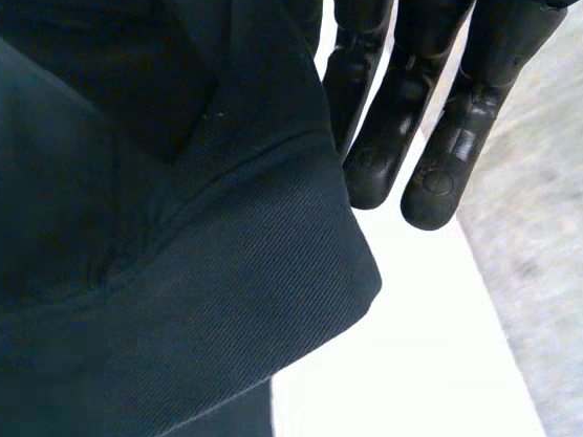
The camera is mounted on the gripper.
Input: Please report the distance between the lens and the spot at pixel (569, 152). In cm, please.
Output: 55.8 cm
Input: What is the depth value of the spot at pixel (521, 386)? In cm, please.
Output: 59.8 cm
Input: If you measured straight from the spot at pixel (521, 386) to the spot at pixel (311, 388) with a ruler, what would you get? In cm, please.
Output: 44.3 cm
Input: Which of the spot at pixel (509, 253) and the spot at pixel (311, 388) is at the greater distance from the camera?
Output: the spot at pixel (509, 253)
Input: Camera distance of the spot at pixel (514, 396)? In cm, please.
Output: 56.9 cm
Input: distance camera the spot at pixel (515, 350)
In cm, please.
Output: 61.5 cm
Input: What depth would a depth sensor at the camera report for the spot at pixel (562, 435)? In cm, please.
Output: 57.5 cm
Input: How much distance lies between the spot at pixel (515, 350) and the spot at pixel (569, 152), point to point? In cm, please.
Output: 30.1 cm
